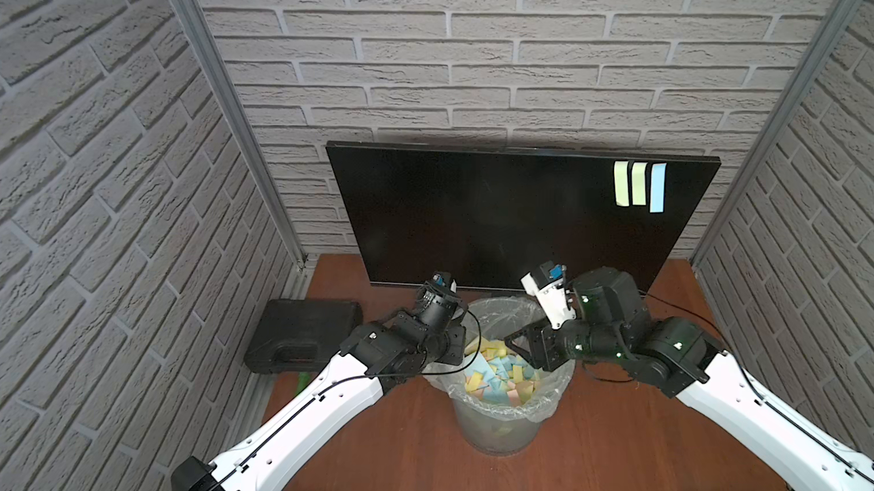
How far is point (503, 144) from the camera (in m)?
0.983
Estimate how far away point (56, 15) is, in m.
0.530
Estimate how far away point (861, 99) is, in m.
0.735
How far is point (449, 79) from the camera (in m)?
0.870
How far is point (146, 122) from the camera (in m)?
0.677
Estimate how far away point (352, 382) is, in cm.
47.6
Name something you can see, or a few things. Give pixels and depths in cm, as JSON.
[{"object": "yellow-green sticky note", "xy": [638, 171], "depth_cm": 65.2}, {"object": "blue sticky note", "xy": [658, 169], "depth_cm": 64.7}, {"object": "green sticky note", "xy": [620, 168], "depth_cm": 65.0}, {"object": "grey waste bin", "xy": [499, 434], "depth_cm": 77.1}, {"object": "black plastic tool case", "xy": [286, 340], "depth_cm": 96.0}]
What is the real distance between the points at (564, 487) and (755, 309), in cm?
63.8
